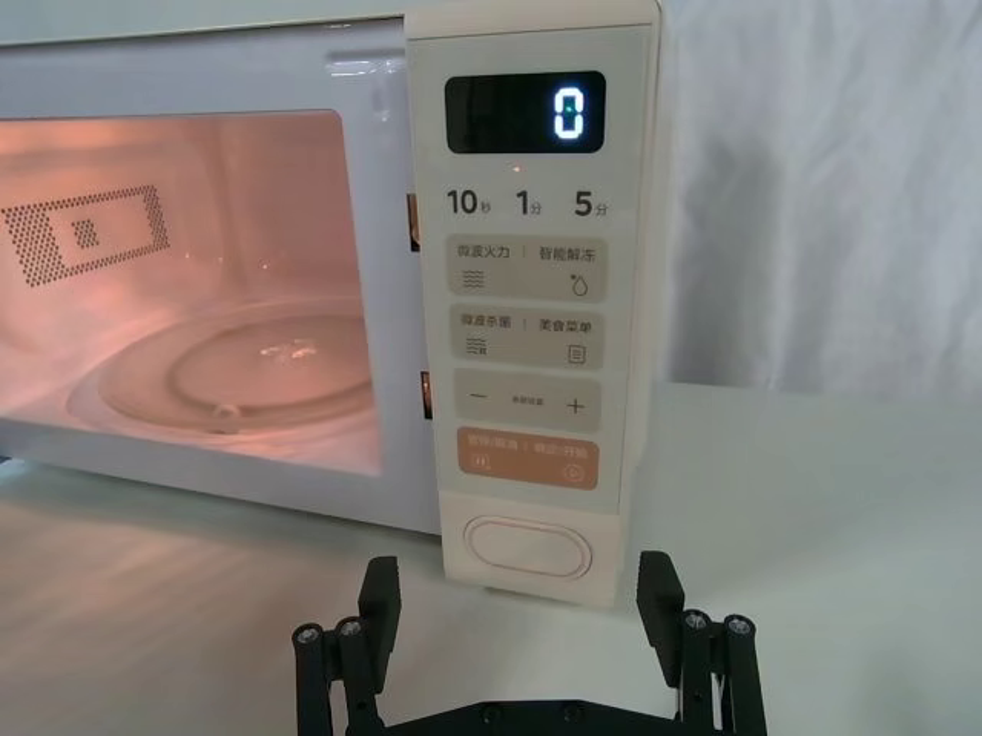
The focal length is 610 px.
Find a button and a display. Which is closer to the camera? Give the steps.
Button: pixel (523, 545), depth ≈ 26.6 cm
Display: pixel (507, 114), depth ≈ 19.5 cm
Comparison: 19.5 < 26.6
Answer: display
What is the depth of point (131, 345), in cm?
47.3
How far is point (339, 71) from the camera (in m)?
0.20
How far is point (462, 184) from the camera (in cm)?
20.9
